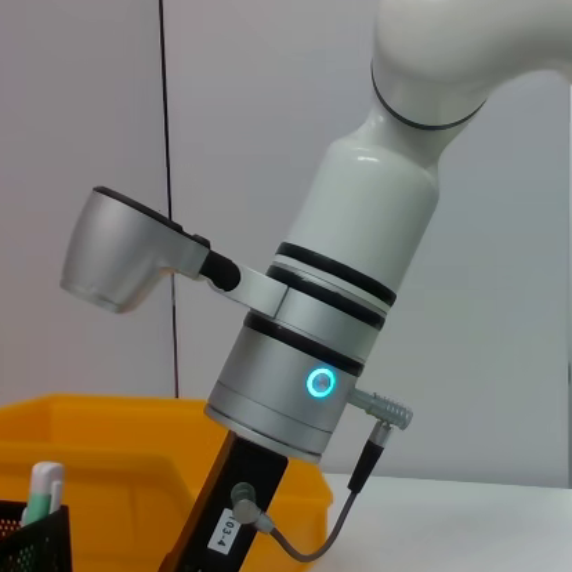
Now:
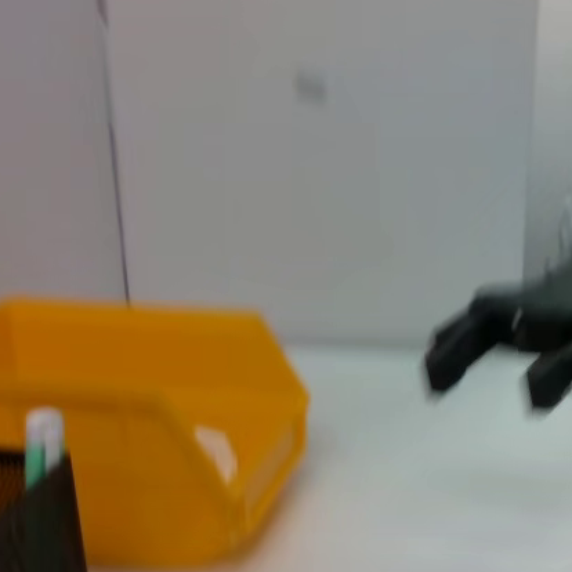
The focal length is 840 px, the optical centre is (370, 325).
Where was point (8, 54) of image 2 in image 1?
[70, 151]
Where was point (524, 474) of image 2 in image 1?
[566, 557]
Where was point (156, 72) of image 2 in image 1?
[211, 174]
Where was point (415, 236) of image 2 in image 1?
[456, 324]
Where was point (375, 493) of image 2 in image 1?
out of view
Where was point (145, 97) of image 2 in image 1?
[200, 197]
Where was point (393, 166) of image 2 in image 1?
[433, 255]
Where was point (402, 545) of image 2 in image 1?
out of view
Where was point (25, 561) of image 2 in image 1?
out of view
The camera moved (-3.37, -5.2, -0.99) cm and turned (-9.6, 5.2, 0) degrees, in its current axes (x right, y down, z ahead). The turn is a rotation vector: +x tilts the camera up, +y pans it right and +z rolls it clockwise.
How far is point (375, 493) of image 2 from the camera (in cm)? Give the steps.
Match in image 1: out of view, so can't triangulate
Estimated depth ≈ 60.6 cm
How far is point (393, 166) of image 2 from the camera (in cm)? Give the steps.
Match in image 1: (433, 255)
Lens distortion: small
Corrected for the turn = (433, 255) rotated by (9.6, -5.2, 0) degrees = (357, 110)
Parallax in y = 110 - 166 = -56 px
Pixels from centre = 110 - 325 = -215 px
Depth = (focal length · move down - pixels from centre · move ahead) / parallax = (840 · (-5.2) - (-215) · (-0.99)) / (-56) = (-4368 - 212.85) / (-56) = -4580.85 / (-56) = 81.8 cm
